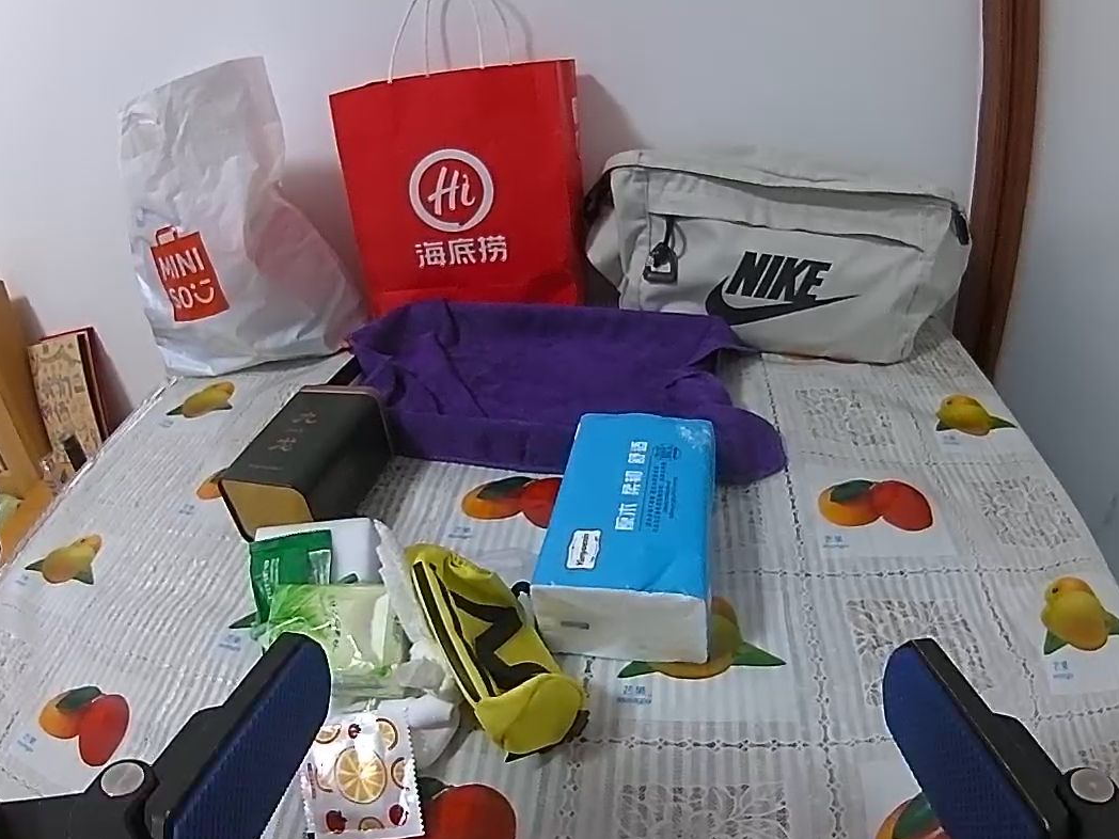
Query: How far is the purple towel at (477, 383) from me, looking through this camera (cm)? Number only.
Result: 58.6
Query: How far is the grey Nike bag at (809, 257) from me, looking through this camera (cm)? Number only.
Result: 56.5
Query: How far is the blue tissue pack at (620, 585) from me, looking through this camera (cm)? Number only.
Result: 31.6
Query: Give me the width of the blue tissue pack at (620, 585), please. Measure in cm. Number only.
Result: 8.6
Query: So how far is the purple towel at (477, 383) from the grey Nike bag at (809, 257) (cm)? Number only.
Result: 32.5
